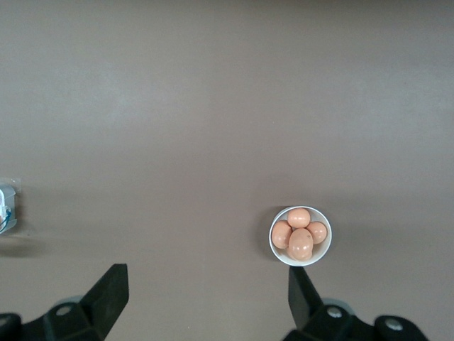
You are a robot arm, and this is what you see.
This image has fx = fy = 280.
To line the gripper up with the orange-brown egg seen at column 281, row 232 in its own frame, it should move 113 mm to the right and 95 mm down.
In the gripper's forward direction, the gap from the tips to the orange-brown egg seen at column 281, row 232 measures 342 mm.
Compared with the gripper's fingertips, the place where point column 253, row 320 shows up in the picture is lower.
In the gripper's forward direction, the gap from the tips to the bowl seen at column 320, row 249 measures 349 mm.
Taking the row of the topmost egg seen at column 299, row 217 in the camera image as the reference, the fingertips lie below it.
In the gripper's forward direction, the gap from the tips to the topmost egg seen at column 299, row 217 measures 340 mm.
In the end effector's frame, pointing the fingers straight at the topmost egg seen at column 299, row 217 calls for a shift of 145 mm to the right and 65 mm down.
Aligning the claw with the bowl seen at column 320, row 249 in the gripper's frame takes 192 mm to the right and 131 mm down.
